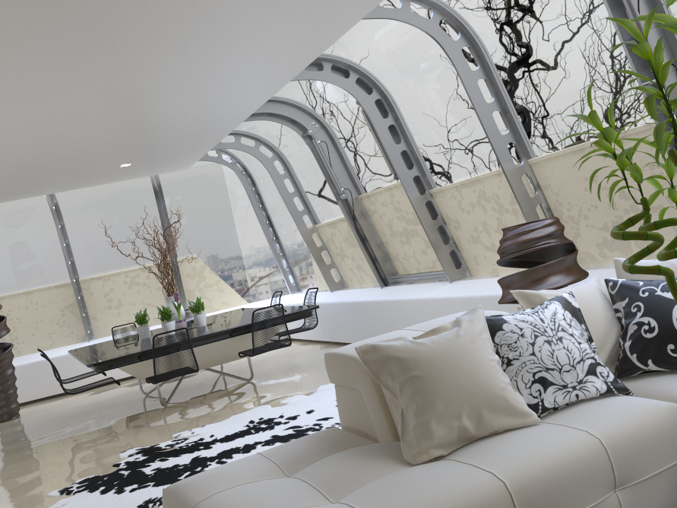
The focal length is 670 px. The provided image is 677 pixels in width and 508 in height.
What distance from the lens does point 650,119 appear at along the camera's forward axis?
183 inches

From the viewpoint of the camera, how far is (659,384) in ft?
9.41

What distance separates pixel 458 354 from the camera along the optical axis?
2.74m

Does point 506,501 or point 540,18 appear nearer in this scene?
point 506,501

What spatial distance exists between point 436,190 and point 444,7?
6.68ft

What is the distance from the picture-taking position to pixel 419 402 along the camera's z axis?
105 inches

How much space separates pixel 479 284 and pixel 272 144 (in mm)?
4232

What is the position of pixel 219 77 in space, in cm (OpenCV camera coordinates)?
(-97, -143, 548)

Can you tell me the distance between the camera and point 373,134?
703 centimetres

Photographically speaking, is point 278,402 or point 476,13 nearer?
point 476,13

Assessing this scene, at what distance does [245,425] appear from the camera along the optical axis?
19.3 feet

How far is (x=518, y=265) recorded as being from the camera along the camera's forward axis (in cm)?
518

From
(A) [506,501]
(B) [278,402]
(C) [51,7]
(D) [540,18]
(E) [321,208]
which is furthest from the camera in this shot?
(E) [321,208]

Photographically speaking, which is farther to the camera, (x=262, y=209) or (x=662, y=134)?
(x=262, y=209)

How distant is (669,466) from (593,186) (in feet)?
10.2

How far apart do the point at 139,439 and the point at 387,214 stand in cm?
369

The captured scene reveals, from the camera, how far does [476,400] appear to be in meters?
2.65

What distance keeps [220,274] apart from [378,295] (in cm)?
399

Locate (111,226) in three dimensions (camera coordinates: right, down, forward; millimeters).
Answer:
(-3612, -442, 10818)

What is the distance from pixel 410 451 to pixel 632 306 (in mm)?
1299

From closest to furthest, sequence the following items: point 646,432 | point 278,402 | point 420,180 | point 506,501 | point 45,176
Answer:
point 506,501 → point 646,432 → point 278,402 → point 420,180 → point 45,176

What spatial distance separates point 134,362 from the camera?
6.74m

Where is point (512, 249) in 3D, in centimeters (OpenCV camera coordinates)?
(124, -4, 476)
